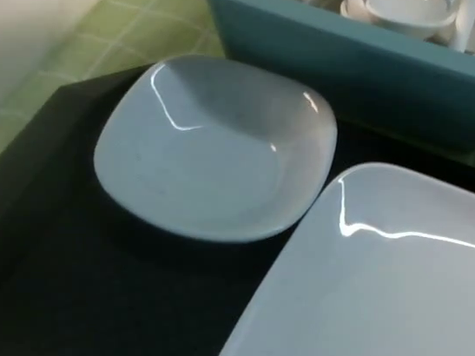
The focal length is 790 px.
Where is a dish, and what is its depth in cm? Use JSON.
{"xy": [213, 149], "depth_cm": 47.2}
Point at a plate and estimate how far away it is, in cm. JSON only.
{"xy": [451, 335], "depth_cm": 40.3}
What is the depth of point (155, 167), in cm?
46.5
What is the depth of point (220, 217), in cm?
44.7
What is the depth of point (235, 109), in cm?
47.6
